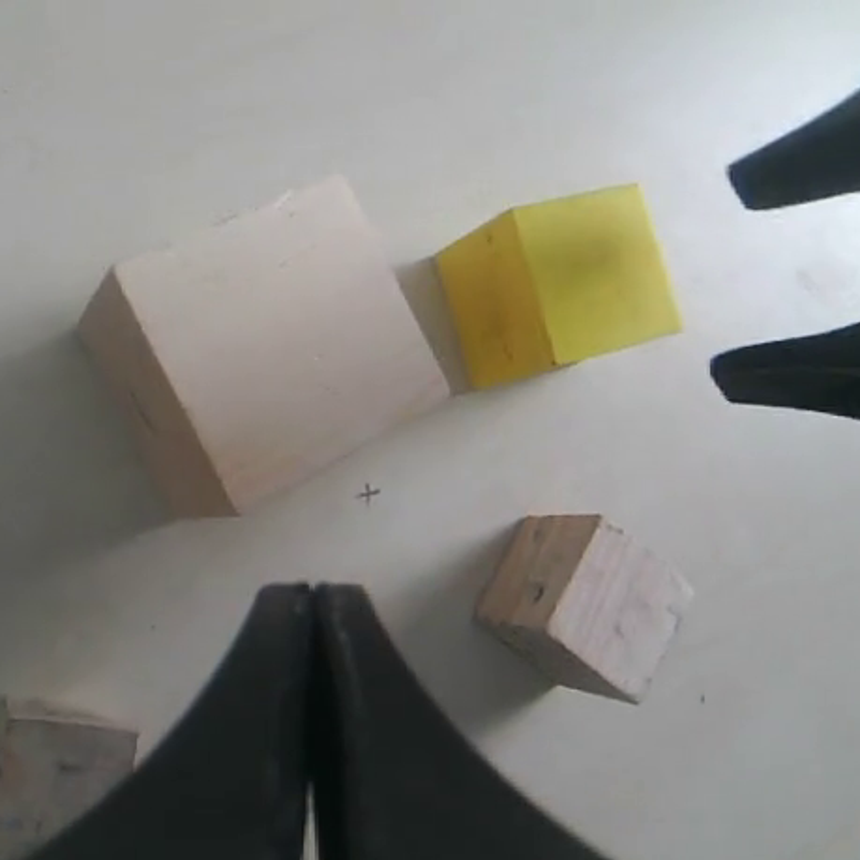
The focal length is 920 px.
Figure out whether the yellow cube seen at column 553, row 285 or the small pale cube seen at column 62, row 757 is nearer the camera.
The small pale cube
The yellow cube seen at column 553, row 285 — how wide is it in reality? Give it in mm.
80 millimeters
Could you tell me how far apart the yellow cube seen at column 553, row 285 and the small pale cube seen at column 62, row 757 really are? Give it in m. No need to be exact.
0.22 meters
